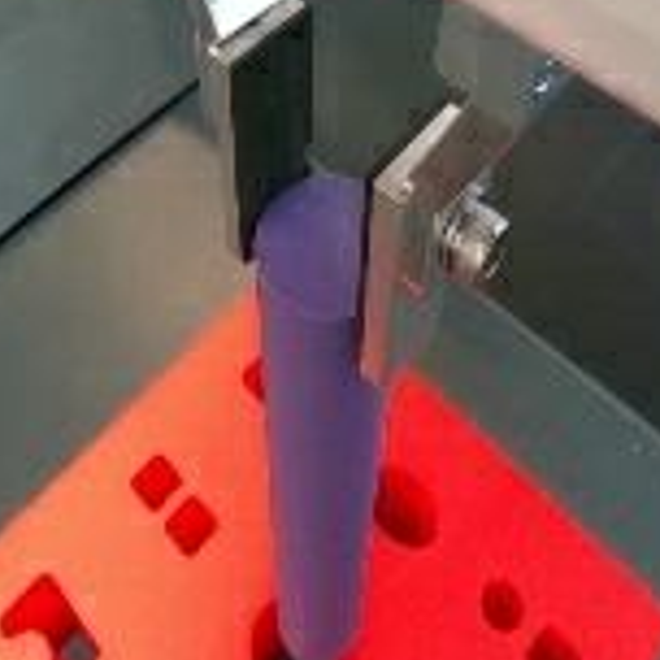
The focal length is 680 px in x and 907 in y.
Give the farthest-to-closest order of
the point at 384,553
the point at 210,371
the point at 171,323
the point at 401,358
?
the point at 171,323
the point at 210,371
the point at 384,553
the point at 401,358

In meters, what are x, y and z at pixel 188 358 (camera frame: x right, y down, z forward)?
(-0.071, 0.011, 0.336)

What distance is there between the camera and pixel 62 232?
454mm

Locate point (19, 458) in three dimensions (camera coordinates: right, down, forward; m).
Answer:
(-0.173, 0.053, 0.363)

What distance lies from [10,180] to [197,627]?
0.296 metres

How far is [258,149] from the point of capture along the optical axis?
139 millimetres

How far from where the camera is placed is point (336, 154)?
472 mm

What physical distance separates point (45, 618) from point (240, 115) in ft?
0.744

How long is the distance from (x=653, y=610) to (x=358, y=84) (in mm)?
286

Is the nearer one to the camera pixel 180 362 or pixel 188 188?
pixel 180 362

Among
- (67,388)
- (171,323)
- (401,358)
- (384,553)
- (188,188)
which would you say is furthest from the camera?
(188,188)

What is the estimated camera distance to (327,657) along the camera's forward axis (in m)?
0.244

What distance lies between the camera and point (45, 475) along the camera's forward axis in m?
0.358

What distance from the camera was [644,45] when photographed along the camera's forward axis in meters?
0.070

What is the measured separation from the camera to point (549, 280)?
39.6 centimetres

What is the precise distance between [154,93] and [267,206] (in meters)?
0.404

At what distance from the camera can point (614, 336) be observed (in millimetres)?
380

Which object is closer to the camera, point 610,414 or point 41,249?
point 610,414

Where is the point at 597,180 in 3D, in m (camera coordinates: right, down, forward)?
(0.134, -0.056, 0.354)

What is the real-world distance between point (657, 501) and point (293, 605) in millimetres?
231

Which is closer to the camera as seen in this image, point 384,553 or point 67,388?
point 384,553

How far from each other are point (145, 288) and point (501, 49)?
0.354 meters

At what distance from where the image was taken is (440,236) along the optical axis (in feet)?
0.370
